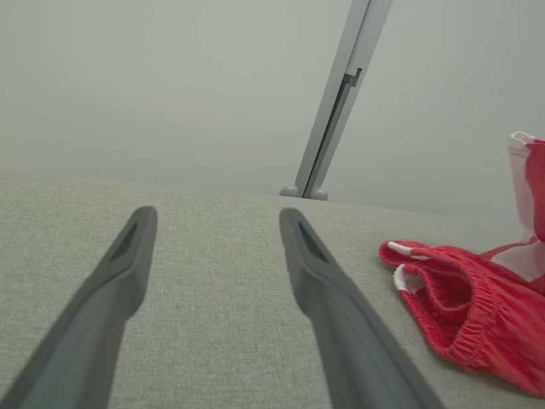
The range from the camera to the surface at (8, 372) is 15.8cm.
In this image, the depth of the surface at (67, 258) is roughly 23.7cm.
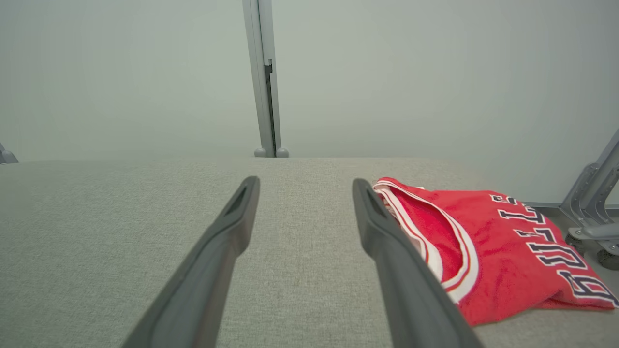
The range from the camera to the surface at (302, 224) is 28.8cm.
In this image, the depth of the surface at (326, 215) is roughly 30.0cm.
